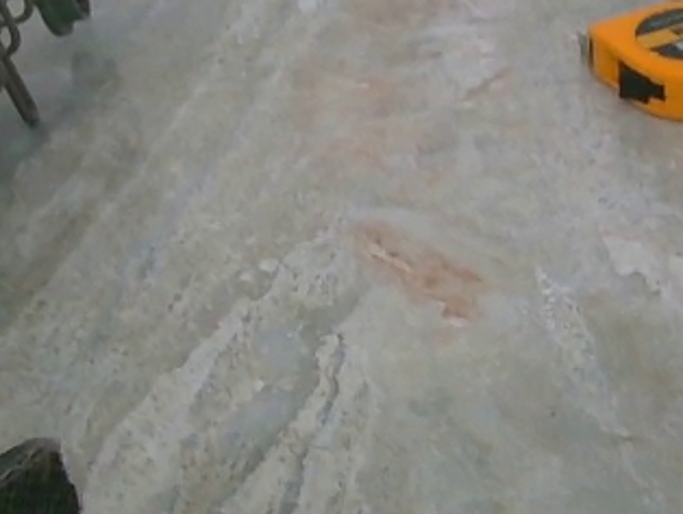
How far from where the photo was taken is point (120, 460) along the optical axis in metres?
0.230

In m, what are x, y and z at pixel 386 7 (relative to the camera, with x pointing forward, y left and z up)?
(0.398, -0.021, 0.118)

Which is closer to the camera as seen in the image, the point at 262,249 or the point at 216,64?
the point at 262,249

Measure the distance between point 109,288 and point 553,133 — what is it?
0.520 feet

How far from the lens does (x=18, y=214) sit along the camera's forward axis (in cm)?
32.2

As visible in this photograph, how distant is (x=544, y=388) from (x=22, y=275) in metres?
0.175

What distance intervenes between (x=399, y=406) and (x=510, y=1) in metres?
0.233

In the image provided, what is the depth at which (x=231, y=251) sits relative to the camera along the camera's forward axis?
0.933 ft

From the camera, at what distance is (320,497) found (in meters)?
0.210

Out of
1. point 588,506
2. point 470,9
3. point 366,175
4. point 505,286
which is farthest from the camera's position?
point 470,9

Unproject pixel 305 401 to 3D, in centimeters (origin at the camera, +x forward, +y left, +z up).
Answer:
(23.1, 0.9, -3.7)

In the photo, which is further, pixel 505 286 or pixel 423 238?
pixel 423 238

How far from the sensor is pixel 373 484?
0.209 metres

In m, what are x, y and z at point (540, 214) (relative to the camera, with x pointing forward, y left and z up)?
(0.268, -0.064, 0.013)

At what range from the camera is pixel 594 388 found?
0.707 feet

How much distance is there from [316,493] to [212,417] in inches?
1.54

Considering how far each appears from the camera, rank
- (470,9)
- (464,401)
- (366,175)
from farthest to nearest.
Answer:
(470,9) > (366,175) > (464,401)

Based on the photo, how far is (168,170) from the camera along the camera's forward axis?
0.325 meters

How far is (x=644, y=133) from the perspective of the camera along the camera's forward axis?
290 mm

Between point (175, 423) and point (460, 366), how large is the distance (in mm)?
76

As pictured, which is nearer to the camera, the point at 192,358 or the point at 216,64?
the point at 192,358

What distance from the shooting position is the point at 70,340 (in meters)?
0.267

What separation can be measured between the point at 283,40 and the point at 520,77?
0.118m
